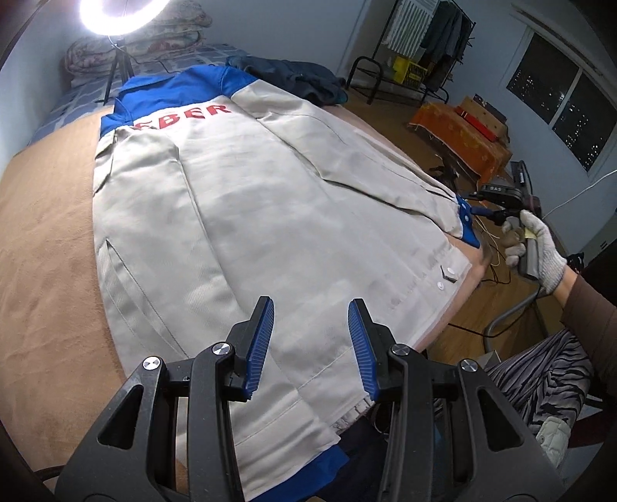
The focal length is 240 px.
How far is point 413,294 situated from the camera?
270mm

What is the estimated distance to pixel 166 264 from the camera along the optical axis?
0.640 feet

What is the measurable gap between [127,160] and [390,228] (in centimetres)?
38.6

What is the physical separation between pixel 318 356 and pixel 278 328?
0.046m

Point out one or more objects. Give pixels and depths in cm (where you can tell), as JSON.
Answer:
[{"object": "beige jacket", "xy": [270, 216], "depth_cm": 28.1}, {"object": "tan bed cover", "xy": [46, 278]}, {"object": "blue cuff", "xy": [469, 228], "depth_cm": 39.5}]

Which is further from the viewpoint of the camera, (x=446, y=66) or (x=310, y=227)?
(x=446, y=66)

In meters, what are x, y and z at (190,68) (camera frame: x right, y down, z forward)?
(-0.289, -0.425, 0.406)

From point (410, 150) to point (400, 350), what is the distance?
1602 mm

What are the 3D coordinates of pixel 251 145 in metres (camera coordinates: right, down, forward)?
(-0.093, -0.160, 0.355)

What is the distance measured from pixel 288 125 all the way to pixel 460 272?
375 mm

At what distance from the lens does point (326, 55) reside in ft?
5.509

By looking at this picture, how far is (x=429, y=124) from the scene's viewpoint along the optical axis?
58.63 inches

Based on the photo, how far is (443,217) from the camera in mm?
380

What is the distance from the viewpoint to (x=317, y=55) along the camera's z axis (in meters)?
1.632

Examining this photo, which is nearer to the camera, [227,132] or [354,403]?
[354,403]

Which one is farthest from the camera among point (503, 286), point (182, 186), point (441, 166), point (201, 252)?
point (441, 166)

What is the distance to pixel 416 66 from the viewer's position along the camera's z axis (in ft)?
5.535

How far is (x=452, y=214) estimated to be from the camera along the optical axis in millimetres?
393
